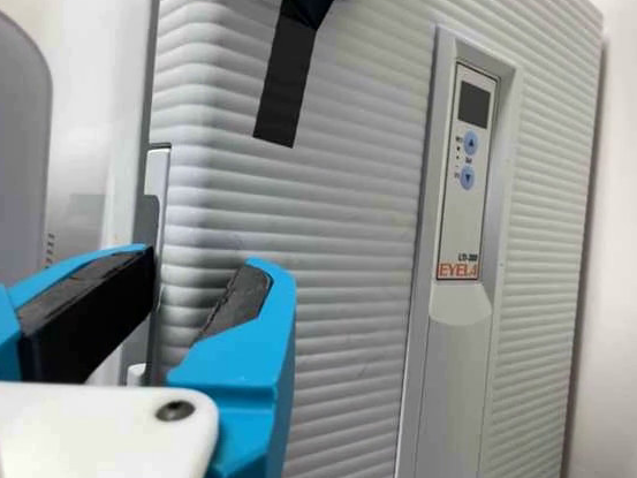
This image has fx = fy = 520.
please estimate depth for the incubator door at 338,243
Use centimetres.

19.8 cm.

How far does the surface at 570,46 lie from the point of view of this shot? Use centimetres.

28.8 cm.

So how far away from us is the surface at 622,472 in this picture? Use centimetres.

30.9 cm.

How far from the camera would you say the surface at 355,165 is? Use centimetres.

20.1 cm.

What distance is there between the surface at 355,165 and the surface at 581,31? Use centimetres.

18.9 cm.

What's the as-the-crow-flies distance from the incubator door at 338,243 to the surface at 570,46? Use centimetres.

19.6 cm.

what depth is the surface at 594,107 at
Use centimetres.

31.3 cm.

